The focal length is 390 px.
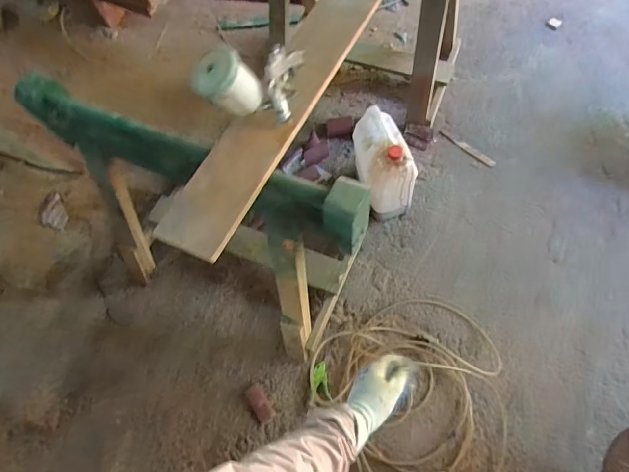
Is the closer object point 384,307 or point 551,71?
point 384,307

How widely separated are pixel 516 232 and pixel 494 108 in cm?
51.5

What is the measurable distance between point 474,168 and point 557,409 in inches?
32.80

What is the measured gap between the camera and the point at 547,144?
143.6cm

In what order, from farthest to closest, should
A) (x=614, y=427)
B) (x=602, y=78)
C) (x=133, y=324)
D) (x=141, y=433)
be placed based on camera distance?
(x=602, y=78), (x=133, y=324), (x=141, y=433), (x=614, y=427)

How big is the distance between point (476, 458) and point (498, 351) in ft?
1.03

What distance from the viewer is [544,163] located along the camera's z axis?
141.7 centimetres

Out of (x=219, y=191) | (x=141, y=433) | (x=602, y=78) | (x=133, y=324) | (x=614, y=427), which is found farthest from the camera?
(x=602, y=78)

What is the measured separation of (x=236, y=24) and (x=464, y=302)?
5.128ft

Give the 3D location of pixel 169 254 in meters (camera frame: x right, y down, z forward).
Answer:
(-0.539, 0.068, 1.440)

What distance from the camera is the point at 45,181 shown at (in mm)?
1550

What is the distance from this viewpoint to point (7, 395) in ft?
4.20

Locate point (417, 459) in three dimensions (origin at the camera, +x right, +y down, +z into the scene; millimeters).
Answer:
(299, 651, 1128)

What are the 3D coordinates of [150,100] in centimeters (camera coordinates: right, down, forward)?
(-73.3, -60.5, 173.4)

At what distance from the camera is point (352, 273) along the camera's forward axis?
135.3 centimetres

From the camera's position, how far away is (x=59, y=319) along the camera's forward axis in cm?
139.8

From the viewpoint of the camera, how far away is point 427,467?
3.654 feet

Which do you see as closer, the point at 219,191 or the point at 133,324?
the point at 219,191

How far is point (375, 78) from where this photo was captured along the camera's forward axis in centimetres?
163.0

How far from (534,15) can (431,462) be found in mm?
1767

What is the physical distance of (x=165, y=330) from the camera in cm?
134.6

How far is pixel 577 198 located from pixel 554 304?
1.321ft

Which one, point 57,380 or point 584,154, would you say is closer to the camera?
point 57,380
